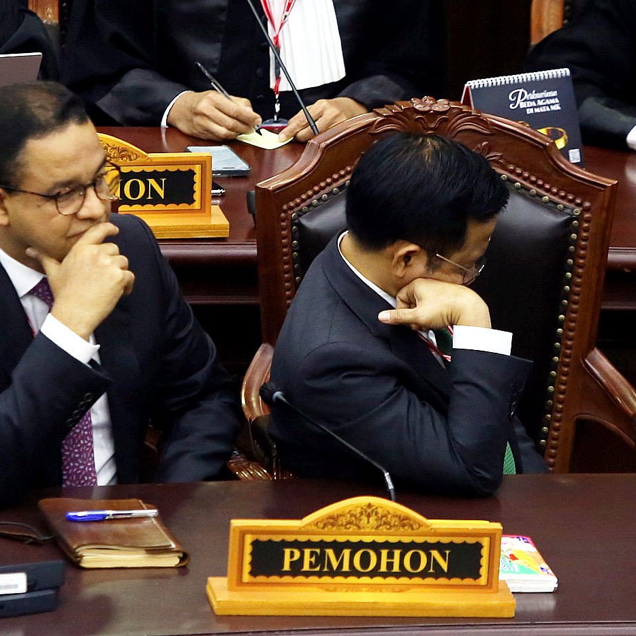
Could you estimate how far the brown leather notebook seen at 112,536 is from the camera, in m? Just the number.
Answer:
2.37
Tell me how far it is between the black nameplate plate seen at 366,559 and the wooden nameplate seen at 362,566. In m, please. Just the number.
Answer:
0.01
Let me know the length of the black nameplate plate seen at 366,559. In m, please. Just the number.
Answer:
0.27
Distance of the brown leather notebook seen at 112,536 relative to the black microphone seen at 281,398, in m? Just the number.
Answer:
0.37
